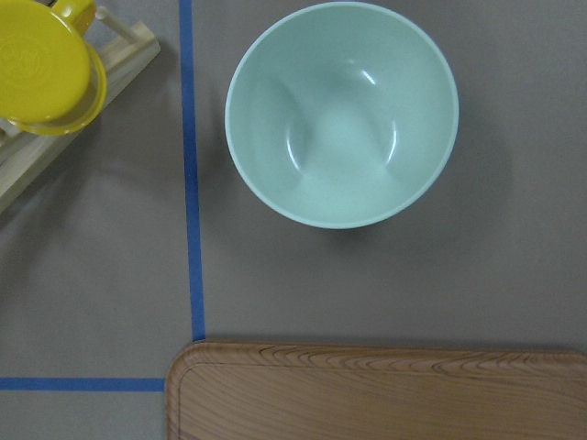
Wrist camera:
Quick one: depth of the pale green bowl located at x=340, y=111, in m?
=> 0.301 m from the camera.
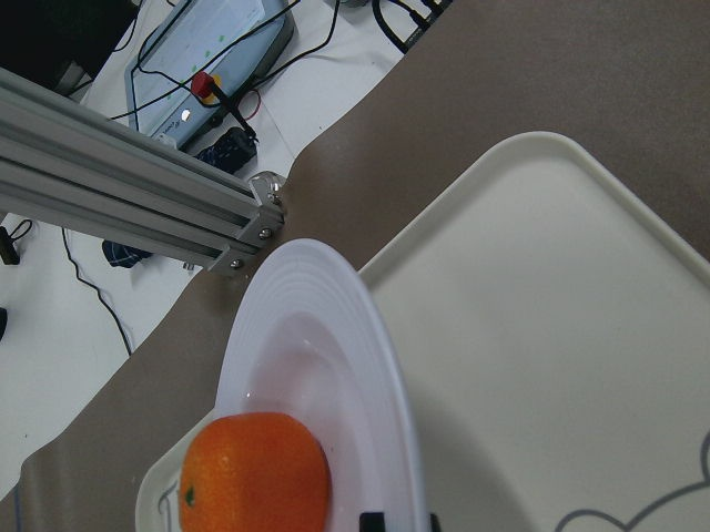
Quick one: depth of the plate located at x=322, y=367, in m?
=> 0.216 m from the camera.
